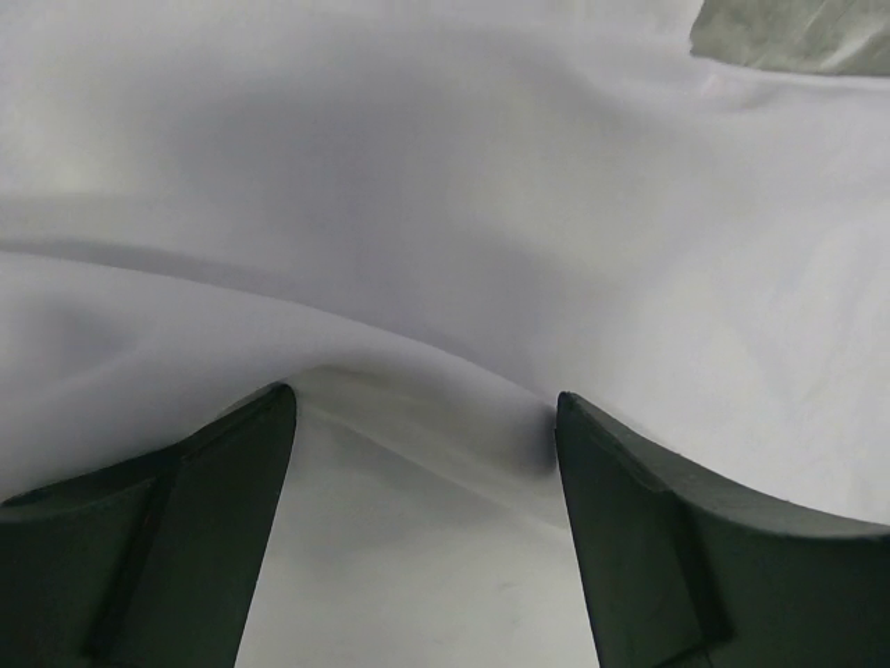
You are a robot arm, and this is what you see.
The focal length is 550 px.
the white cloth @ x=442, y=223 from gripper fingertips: 2 inches.
